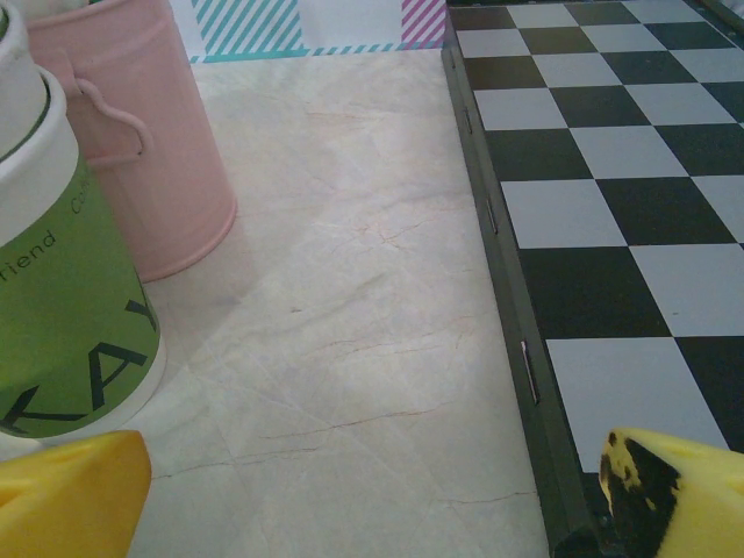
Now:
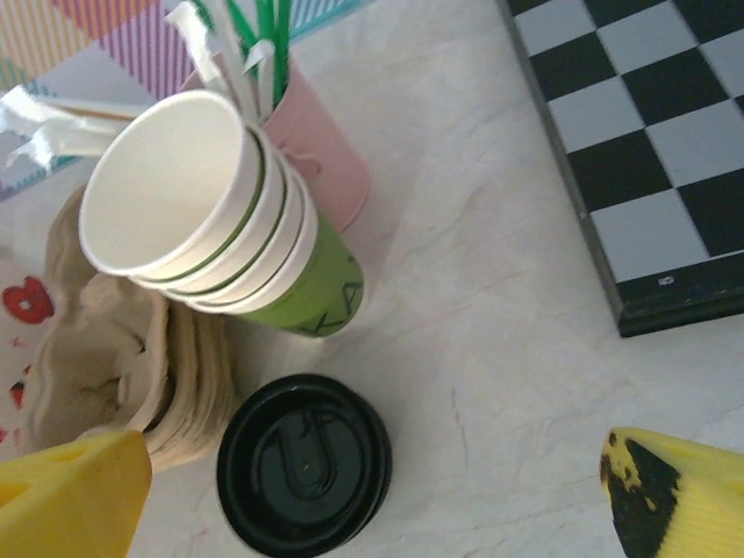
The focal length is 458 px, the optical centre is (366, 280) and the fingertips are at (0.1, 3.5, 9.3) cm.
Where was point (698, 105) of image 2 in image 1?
[697, 239]
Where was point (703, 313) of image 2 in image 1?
out of view
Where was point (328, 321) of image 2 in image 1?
[39, 408]
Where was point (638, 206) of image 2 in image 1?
[620, 351]
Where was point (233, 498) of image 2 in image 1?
out of view
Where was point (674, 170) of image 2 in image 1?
[671, 312]
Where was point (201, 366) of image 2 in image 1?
out of view
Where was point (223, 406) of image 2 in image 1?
out of view
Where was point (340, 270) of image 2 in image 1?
[95, 313]
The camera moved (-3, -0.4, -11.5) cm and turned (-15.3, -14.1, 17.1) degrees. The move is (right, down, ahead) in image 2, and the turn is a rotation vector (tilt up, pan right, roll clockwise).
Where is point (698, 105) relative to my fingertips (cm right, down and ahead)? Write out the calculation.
In image 1: (697, 239)
Lens distortion: small
Without the rotation = (697, 239) rotated by (15.3, 14.1, -17.1) degrees = (903, -79)
Disparity in x = 903 - 698 = 205 px
Pixels from centre = 903 - 366 = 537 px
Depth = (focal length * move right - pixels from centre * move ahead) / disparity = (458 * (-3) - 537 * (-11.5)) / 205 = (-1374 - (-6175.5)) / 205 = 4801.5 / 205 = 23.4 cm
Right of the camera ~ 17.1 cm
Down from the camera ~ -9.1 cm
From the fingertips = (right, down, depth) - fingertips = (17.1, -9.1, 23.4) - (0.1, 3.5, 9.3) = (17.0, -12.6, 14.1) cm
Between the fingers? no
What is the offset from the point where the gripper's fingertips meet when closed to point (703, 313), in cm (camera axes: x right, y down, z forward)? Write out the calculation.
In image 1: out of view, so can't triangulate
Depth by eye ~ 22.9 cm
Right of the camera ~ 17.1 cm
Down from the camera ~ 1.6 cm
From the fingertips = (right, down, depth) - fingertips = (17.1, 1.6, 22.9) - (0.1, 3.5, 9.3) = (17.0, -1.9, 13.6) cm
Between the fingers? no
